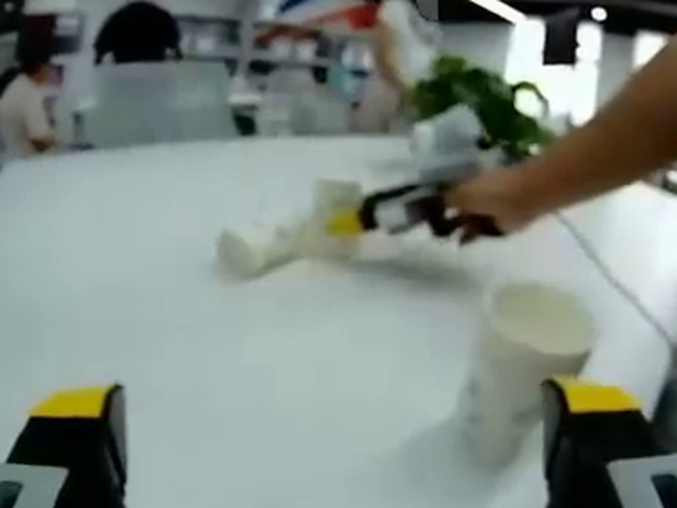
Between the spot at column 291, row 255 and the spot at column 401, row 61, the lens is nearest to the spot at column 291, row 255.
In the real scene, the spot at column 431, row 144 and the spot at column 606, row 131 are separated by 0.184 m, point to point.
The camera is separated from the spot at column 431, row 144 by 0.377 m.
